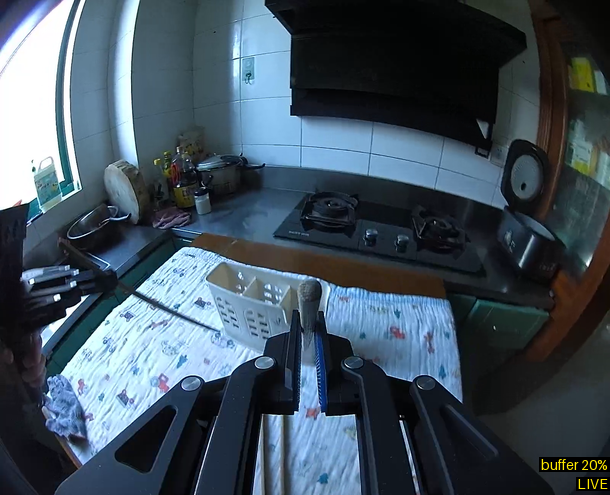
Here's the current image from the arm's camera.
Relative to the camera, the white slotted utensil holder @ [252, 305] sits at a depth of 32.7 cm.
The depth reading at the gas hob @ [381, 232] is 81.6 cm.
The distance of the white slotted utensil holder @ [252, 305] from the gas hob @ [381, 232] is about 62.5 cm.
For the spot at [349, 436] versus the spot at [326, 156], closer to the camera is the spot at [349, 436].
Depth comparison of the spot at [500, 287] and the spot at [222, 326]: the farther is the spot at [500, 287].
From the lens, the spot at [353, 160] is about 100.3 cm away.
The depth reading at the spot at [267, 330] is 35.5 cm.
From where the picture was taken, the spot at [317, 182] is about 108.9 cm away.
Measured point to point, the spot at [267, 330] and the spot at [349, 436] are 21.2 cm apart.
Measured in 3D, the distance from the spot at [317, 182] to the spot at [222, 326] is 84.9 cm.
